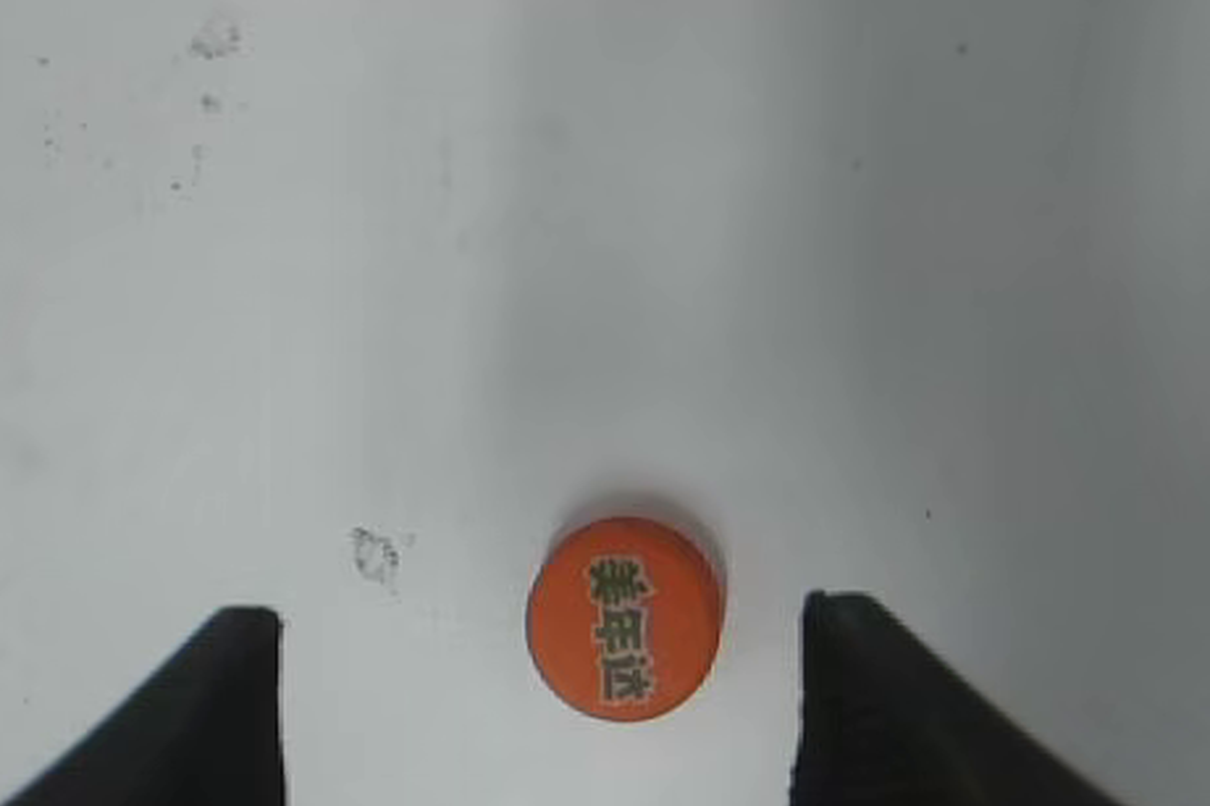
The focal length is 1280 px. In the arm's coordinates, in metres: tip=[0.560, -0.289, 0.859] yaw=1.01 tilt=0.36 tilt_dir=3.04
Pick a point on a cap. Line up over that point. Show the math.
Cap: pixel (620, 613)
Spot straight below the gripper: (608, 565)
Offset right in the image ~ 0.001 m
Offset up in the image ~ -0.006 m
Image right, in the arm's axes = (cos(yaw), sin(yaw)) = (cos(1.01), sin(1.01)) = (0.532, 0.847)
Image up, in the arm's axes = (-sin(yaw), cos(yaw)) = (-0.847, 0.532)
Move = offset right * image right + offset up * image up = 0.001 * (0.532, 0.847) + (-0.006) * (-0.847, 0.532) = (0.006, -0.002) m
New position = tip + move = (0.560, -0.289) + (0.006, -0.002) = (0.566, -0.291) m
Distance to move = sqrt(0.006**2 + (-0.002)**2) = 0.006 m
Lined up before moving (within 0.02 m)? 0.006 < 0.02, so yes
